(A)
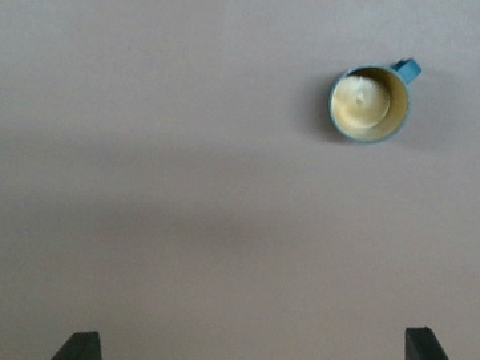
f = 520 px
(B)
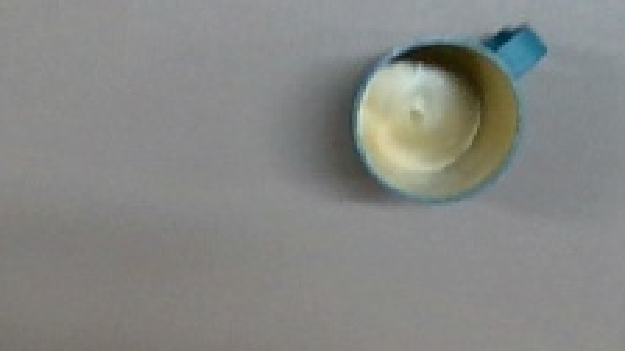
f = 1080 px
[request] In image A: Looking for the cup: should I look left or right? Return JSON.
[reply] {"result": "right"}
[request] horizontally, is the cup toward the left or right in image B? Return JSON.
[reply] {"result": "right"}
